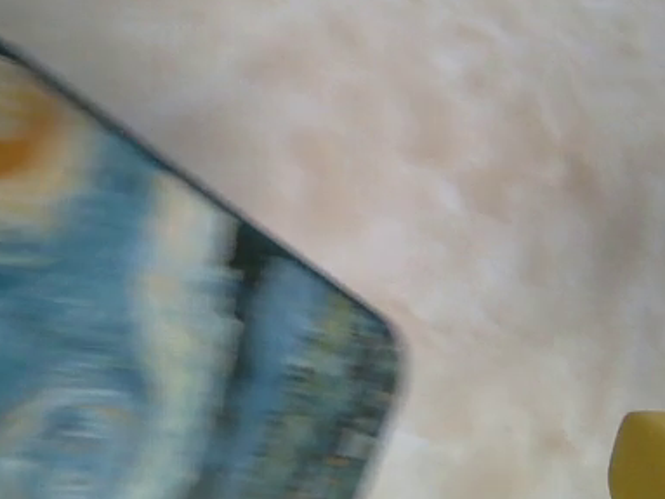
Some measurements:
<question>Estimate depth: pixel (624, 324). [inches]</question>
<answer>15.3 in</answer>
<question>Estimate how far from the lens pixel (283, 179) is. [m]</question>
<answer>0.234 m</answer>
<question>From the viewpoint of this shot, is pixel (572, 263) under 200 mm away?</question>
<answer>nope</answer>
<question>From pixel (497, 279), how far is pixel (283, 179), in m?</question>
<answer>0.126 m</answer>
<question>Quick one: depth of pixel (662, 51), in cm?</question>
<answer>41.0 cm</answer>
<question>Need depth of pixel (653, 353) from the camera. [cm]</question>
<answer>41.1 cm</answer>
